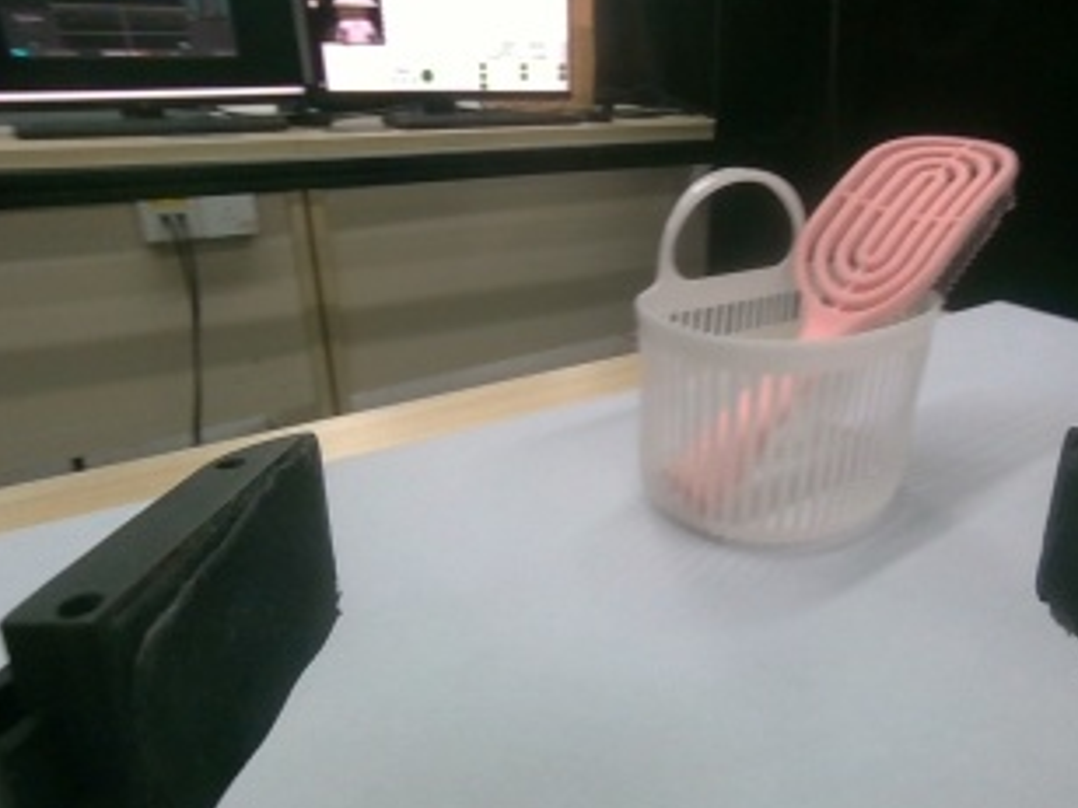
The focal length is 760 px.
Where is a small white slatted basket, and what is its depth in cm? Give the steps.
Position in the image: (785, 428)
Opposite edges: (638, 332), (915, 393)
Size in pixels = sqrt((915 - 638)**2 + (393 - 332)**2) = 284 px
Actual size ~ 11.5 cm
Depth = focal length * actual size / size in pixels = 760 * 11.5 / 284 = 30.8 cm
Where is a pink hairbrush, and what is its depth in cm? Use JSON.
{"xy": [897, 232], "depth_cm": 34.3}
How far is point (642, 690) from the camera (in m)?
0.24
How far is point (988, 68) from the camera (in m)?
1.11
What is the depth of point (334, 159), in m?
0.99
